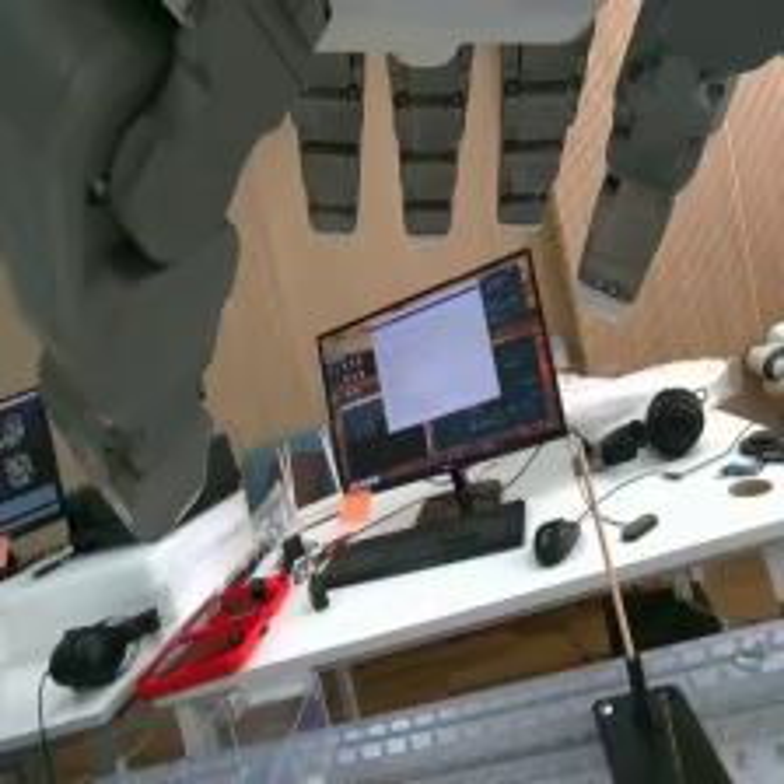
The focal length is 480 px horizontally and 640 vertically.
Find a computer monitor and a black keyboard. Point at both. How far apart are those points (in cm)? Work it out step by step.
Computer monitor: pixel (460, 372), depth ≈ 109.9 cm
Black keyboard: pixel (428, 544), depth ≈ 96.8 cm
Offset in the image plane ≈ 27.6 cm
Depth offset = 109.9 - 96.8 = 13.1 cm
Distance = √(offset in the image plane² + depth offset²) = √(27.6² + 13.1²) = 30.6 cm
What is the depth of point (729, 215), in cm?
236.3
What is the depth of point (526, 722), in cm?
41.3
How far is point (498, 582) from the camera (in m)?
0.777
